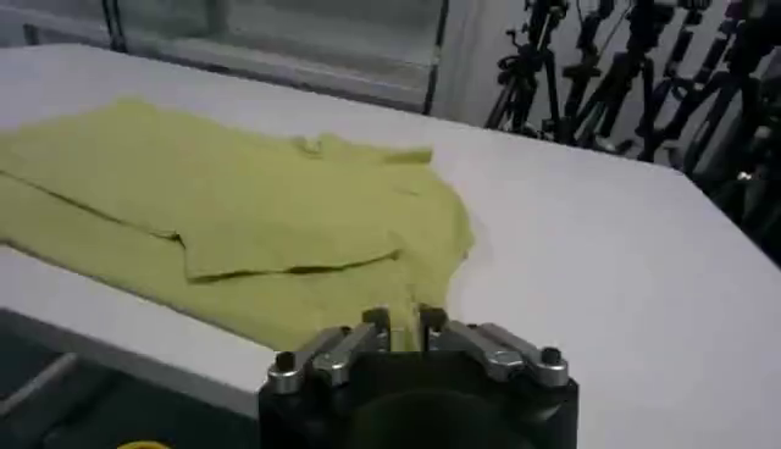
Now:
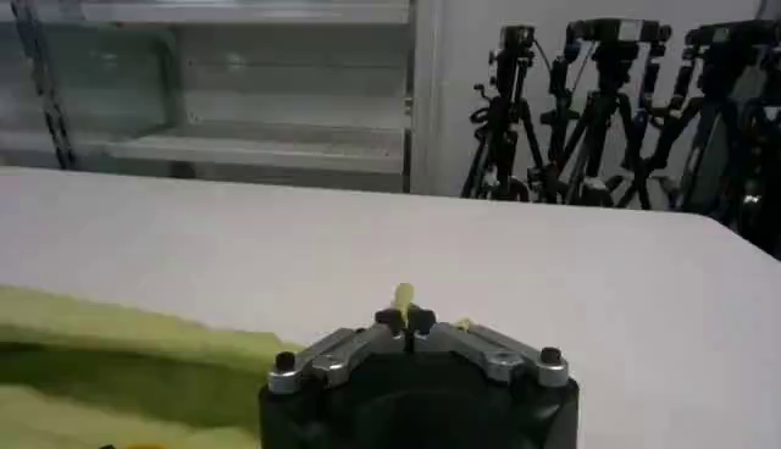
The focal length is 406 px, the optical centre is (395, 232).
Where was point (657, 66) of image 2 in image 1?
[690, 35]
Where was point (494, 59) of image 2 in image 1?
[530, 5]
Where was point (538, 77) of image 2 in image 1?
[569, 30]
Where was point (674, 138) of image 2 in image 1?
[691, 111]
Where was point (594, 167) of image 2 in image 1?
[608, 128]
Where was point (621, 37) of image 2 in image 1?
[658, 0]
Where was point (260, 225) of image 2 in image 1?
[295, 119]
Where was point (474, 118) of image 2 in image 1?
[502, 65]
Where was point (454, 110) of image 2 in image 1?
[484, 56]
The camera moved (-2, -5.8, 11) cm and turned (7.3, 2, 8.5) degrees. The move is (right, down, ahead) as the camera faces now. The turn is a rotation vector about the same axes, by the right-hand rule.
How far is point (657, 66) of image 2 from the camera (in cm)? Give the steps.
In image 1: (690, 35)
Lens distortion: small
Corrected for the turn = (690, 35) rotated by (-7.3, -2, -8.5) degrees = (627, 63)
Shift in x = 627 - 657 = -30 px
Pixels from centre = 627 - 395 = 232 px
Depth = (focal length × move right - pixels from centre × move ahead) / shift = (406 × (-2) - 232 × 11) / (-30) = (-812 - 2552) / (-30) = -3364 / (-30) = 112.1 cm
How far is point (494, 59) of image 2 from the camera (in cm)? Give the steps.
In image 1: (530, 5)
Lens distortion: small
Corrected for the turn = (530, 5) rotated by (-7.3, -2, -8.5) degrees = (478, 55)
Shift in x = 478 - 494 = -16 px
Pixels from centre = 478 - 395 = 83 px
Depth = (focal length × move right - pixels from centre × move ahead) / shift = (406 × (-2) - 83 × 11) / (-16) = (-812 - 913) / (-16) = -1725 / (-16) = 107.8 cm
